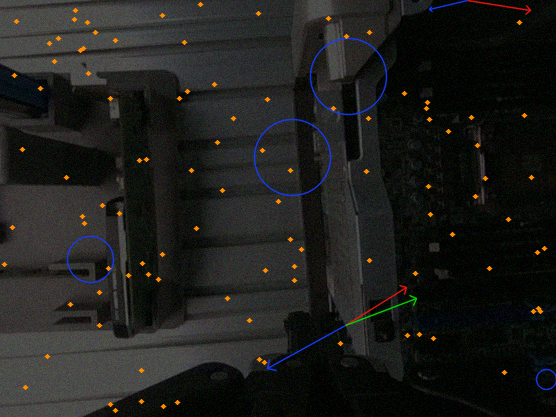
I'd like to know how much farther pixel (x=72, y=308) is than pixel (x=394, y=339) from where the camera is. Approx. 15.4 centimetres
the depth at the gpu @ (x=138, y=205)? Approx. 30.7 centimetres
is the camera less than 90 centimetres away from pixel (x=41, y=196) Yes
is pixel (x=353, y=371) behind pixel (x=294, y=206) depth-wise No
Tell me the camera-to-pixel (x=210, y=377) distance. Approx. 10.1 centimetres
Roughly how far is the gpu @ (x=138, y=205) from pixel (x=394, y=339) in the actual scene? Approx. 19.0 centimetres
